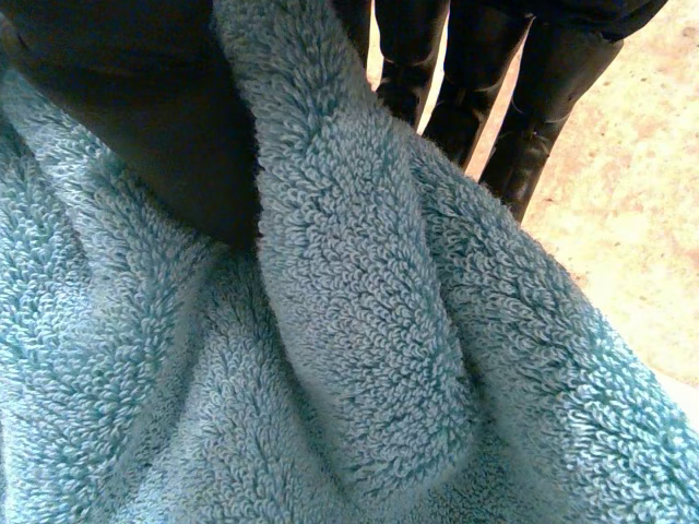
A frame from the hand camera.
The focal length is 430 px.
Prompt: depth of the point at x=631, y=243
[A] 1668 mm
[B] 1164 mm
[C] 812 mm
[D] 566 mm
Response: [D]

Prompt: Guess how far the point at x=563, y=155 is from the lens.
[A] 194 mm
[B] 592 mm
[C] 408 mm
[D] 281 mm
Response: [B]

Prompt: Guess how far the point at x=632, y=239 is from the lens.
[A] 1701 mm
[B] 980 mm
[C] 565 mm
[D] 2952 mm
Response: [C]

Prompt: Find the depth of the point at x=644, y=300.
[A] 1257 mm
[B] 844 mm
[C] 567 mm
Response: [C]

